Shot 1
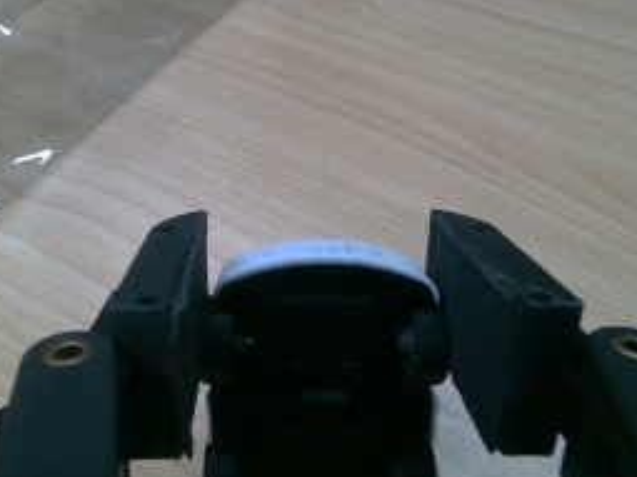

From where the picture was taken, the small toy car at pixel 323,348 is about 0.09 meters away.
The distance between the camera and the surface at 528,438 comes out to 0.08 meters.
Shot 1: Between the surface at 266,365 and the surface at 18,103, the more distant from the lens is the surface at 18,103.
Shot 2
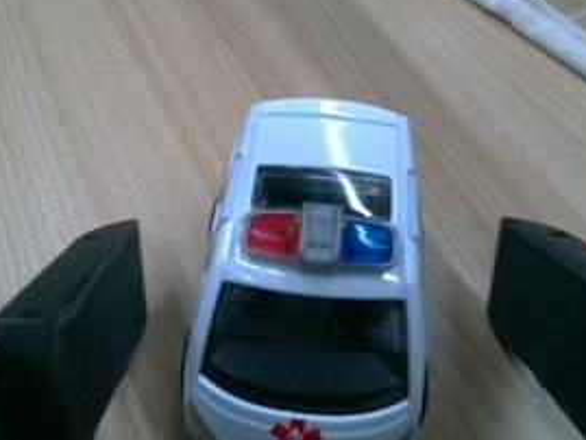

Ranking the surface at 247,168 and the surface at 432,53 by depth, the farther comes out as the surface at 432,53.
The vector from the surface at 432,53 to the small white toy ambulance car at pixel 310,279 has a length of 0.10 meters.
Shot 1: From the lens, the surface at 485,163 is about 0.22 meters away.
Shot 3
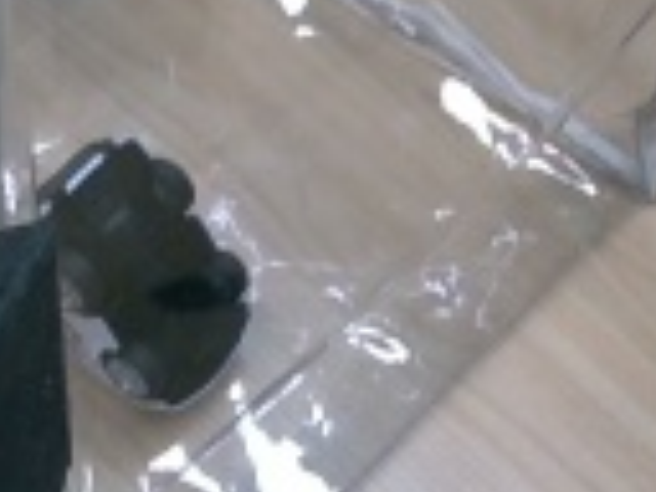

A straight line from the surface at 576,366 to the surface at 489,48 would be 0.13 meters long.
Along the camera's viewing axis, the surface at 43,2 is 0.36 meters out.
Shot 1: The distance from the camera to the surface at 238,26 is 0.28 meters.
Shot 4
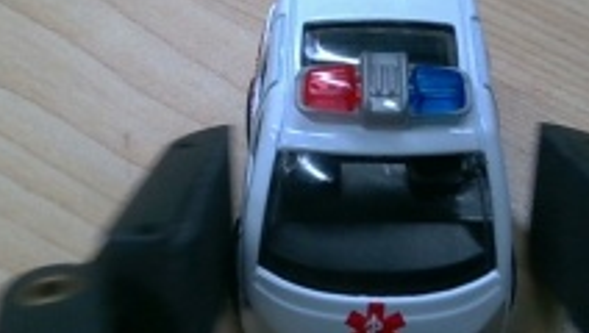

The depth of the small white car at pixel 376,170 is 0.08 meters.
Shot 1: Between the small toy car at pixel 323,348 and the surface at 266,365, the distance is 0.01 meters.
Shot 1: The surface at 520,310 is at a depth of 0.07 meters.
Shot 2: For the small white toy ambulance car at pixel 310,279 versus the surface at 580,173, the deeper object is the surface at 580,173.
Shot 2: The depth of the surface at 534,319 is 0.08 meters.
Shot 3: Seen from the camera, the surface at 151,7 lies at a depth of 0.37 meters.
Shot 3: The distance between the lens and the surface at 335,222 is 0.33 meters.
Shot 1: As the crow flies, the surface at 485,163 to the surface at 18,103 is 0.20 meters.
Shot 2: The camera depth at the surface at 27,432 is 0.06 meters.
